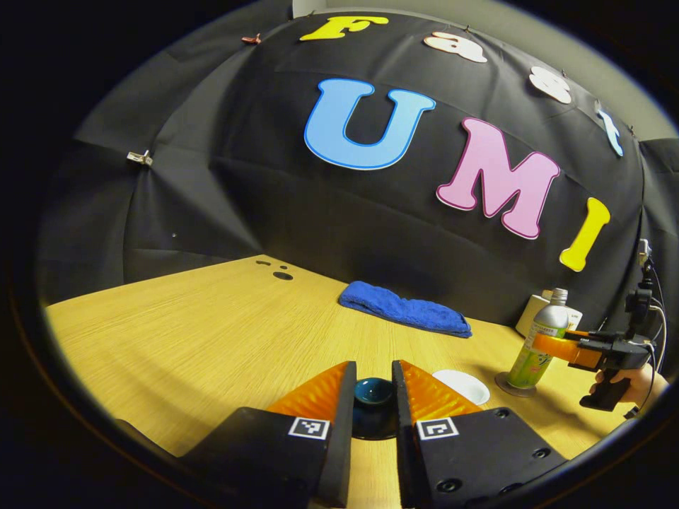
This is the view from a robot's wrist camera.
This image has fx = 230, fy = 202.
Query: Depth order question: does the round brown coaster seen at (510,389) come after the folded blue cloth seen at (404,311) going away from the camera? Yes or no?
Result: no
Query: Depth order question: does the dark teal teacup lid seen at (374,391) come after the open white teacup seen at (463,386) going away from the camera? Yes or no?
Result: no
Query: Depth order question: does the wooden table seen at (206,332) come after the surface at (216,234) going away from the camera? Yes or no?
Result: no
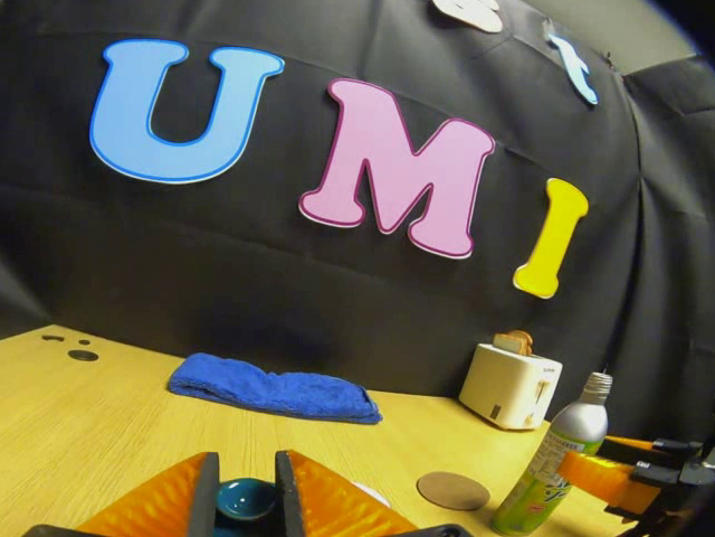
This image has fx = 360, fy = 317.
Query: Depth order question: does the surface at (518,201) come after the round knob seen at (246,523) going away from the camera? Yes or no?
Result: yes
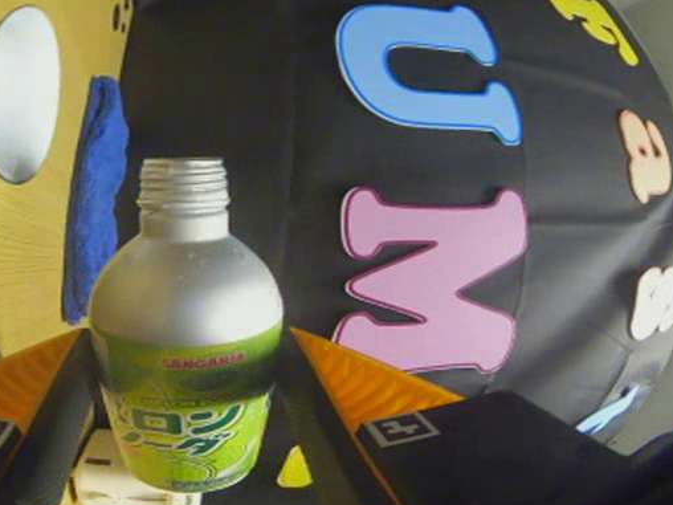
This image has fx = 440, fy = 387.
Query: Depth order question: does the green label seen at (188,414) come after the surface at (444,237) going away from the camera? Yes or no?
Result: no
